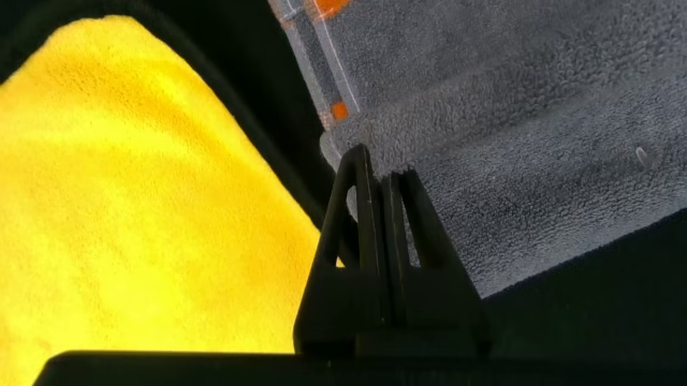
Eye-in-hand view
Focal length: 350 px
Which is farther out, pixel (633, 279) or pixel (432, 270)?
pixel (633, 279)

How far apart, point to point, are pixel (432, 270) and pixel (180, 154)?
roughly 0.138 metres

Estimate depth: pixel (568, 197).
roughly 0.154 metres

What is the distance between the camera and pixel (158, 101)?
roughly 0.166 metres

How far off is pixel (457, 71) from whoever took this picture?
roughly 0.150 metres

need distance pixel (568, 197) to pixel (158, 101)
roughly 0.196 metres

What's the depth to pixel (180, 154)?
roughly 0.171 metres

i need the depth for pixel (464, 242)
roughly 0.163 metres

